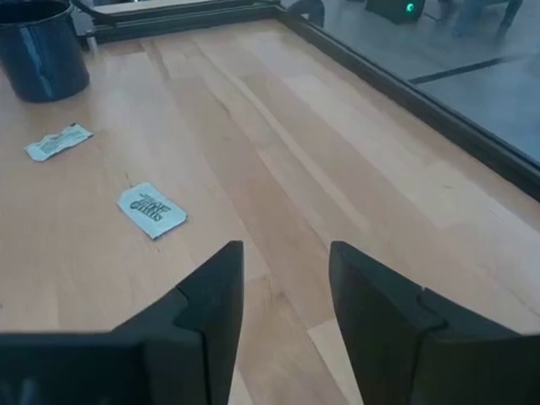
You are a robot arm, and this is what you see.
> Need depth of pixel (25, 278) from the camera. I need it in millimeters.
approximately 250 millimeters
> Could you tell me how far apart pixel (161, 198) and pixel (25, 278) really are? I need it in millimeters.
approximately 115 millimeters
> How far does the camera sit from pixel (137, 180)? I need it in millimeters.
approximately 329 millimeters
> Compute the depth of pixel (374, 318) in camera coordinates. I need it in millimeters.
approximately 77 millimeters
